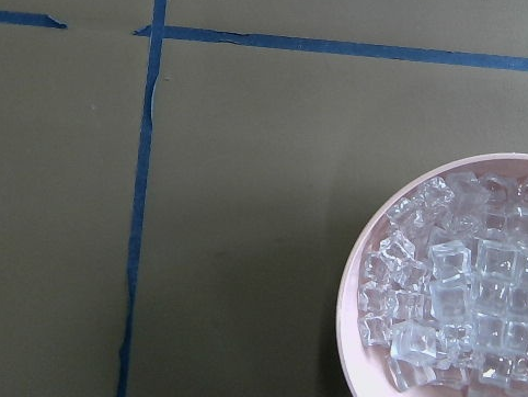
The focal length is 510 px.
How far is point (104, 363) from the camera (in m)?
0.41
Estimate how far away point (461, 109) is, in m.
0.39
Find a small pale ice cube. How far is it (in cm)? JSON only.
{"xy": [375, 326], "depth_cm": 34.6}
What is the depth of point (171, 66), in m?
0.40
